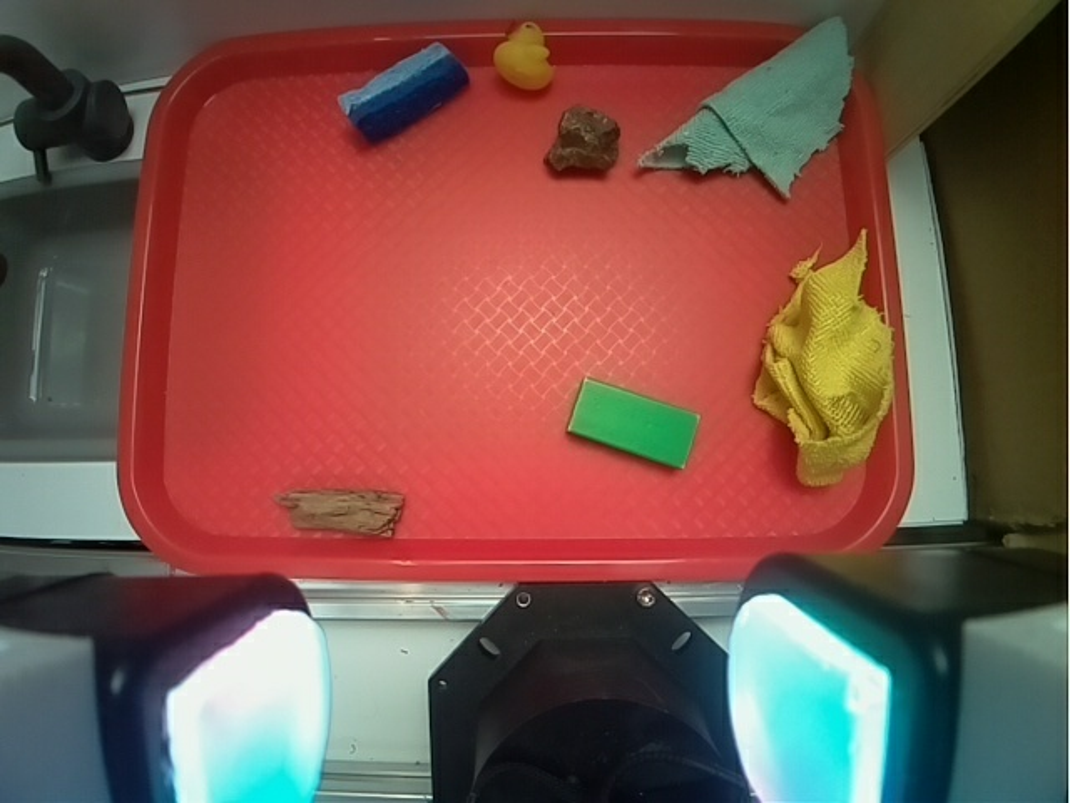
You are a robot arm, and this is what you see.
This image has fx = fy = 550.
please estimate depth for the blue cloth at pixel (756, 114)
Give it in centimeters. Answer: 28.6 cm.
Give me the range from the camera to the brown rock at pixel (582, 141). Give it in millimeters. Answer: 294 mm.
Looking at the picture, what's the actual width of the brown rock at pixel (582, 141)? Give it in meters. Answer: 0.035 m.
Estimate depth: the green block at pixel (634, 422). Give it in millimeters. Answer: 284 mm.
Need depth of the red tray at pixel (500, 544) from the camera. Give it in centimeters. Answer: 28.8 cm.
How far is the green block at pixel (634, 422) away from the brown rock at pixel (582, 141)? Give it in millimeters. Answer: 154 mm.
